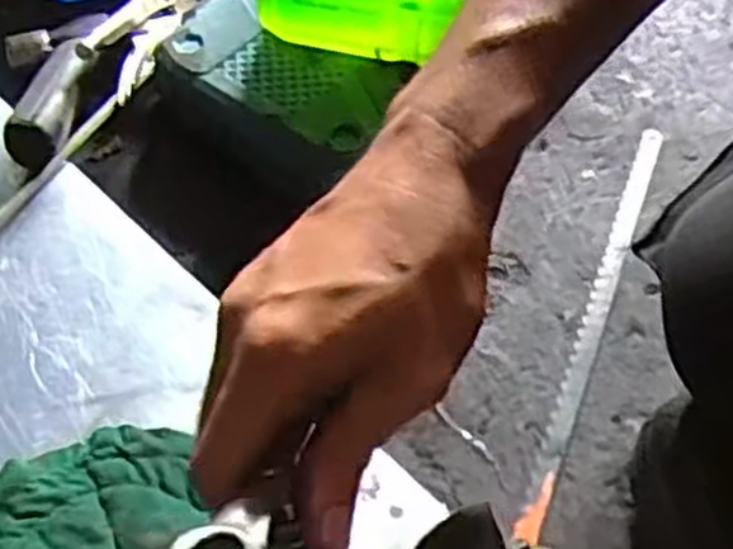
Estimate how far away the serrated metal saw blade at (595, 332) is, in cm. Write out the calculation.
Endpoints: (655, 130), (524, 539)
True size ≈ 25.7 cm
Size in pixels = √((655 - 524)² + (539 - 130)²) = 429 px
Focal length ≈ 950 px
Depth = focal length · true size / size in pixels = 950 · 25.7 / 429 = 56.9 cm
